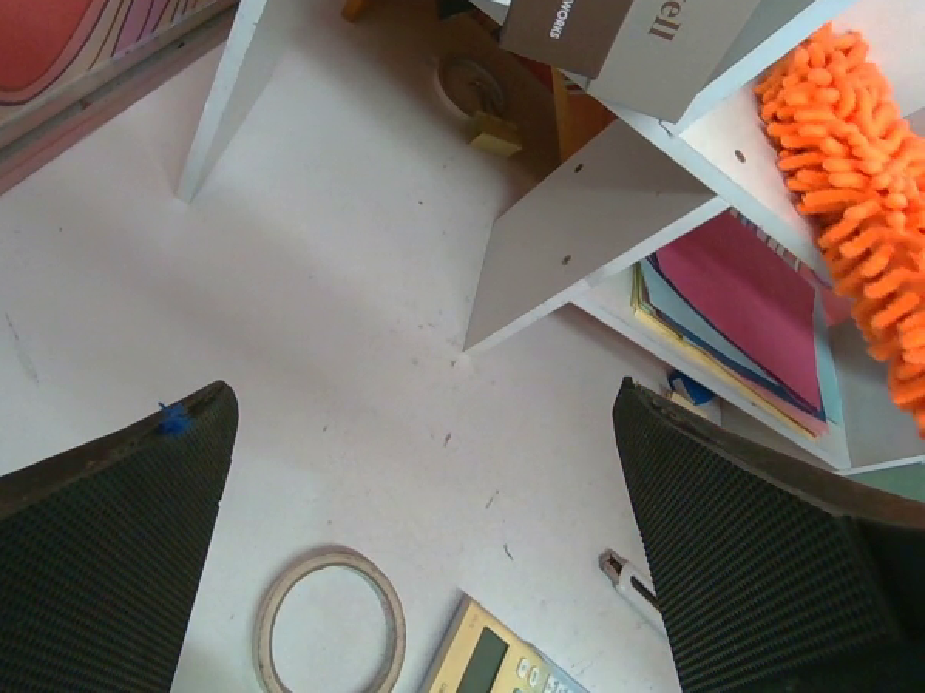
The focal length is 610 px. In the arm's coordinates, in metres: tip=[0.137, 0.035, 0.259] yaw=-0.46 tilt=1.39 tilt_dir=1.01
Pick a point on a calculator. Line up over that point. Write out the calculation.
Calculator: pixel (484, 658)
Spot straight below the gripper: (194, 533)
Offset right in the picture ≈ 0.186 m
Offset up in the picture ≈ -0.063 m
Picture right, in the arm's axes = (cos(yaw), sin(yaw)) = (cos(-0.46), sin(-0.46)) = (0.896, -0.444)
Picture up, in the arm's axes = (-sin(yaw), cos(yaw)) = (0.444, 0.896)
Move = offset right * picture right + offset up * picture up = 0.186 * (0.896, -0.444) + (-0.063) * (0.444, 0.896) = (0.139, -0.139) m
Goal = tip + move = (0.137, 0.035) + (0.139, -0.139) = (0.276, -0.104) m
Distance to move = sqrt(0.139^2 + (-0.139)^2) = 0.197 m
Lined up to begin with (within 0.02 m)? 0.197 >= 0.02, so no
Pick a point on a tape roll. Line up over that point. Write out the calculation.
Tape roll: pixel (326, 557)
Spot straight below the gripper: (194, 533)
Offset right in the picture ≈ 0.079 m
Offset up in the picture ≈ -0.008 m
Picture right, in the arm's axes = (cos(yaw), sin(yaw)) = (cos(-0.46), sin(-0.46)) = (0.896, -0.444)
Picture up, in the arm's axes = (-sin(yaw), cos(yaw)) = (0.444, 0.896)
Move = offset right * picture right + offset up * picture up = 0.079 * (0.896, -0.444) + (-0.008) * (0.444, 0.896) = (0.067, -0.042) m
Goal = tip + move = (0.137, 0.035) + (0.067, -0.042) = (0.204, -0.007) m
Distance to move = sqrt(0.067^2 + (-0.042)^2) = 0.079 m
Lined up to begin with (within 0.02 m)? 0.079 >= 0.02, so no
